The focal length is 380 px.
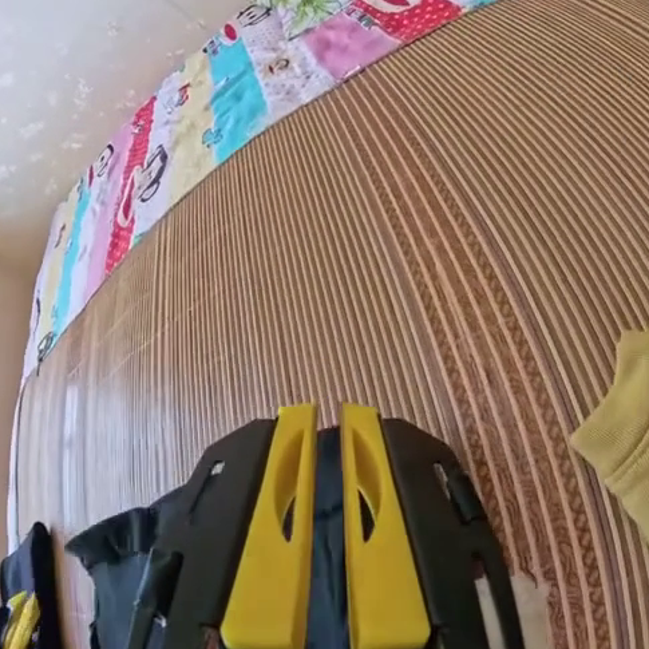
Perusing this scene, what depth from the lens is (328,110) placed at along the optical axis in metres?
0.568

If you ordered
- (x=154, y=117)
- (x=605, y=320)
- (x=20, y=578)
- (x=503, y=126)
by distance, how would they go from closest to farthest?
(x=605, y=320) < (x=503, y=126) < (x=20, y=578) < (x=154, y=117)

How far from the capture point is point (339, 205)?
469mm

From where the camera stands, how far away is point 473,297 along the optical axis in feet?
1.066

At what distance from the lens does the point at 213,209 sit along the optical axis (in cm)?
63.6

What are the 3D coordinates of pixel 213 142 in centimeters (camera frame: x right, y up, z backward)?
(-22.8, 39.6, -75.5)

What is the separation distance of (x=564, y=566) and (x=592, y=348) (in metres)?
0.165

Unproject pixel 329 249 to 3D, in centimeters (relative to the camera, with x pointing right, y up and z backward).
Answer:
(0.6, 8.9, -44.7)

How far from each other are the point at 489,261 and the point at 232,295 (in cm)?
33.2

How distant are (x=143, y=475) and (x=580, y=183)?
647 mm

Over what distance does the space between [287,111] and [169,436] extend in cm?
57.6

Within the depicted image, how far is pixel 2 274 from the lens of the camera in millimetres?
1626

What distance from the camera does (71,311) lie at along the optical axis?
0.938m

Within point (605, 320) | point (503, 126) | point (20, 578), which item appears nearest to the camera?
point (605, 320)

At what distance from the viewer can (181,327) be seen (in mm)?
559

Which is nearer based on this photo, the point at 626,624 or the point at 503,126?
the point at 626,624

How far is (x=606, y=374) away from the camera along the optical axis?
23.7cm

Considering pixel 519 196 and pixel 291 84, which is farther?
pixel 291 84

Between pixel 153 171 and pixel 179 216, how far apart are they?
317 mm

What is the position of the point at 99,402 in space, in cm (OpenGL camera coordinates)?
(-43.8, -13.1, -64.4)

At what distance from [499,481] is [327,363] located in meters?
0.202

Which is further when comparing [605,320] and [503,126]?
[503,126]

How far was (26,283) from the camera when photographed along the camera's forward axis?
1.727m
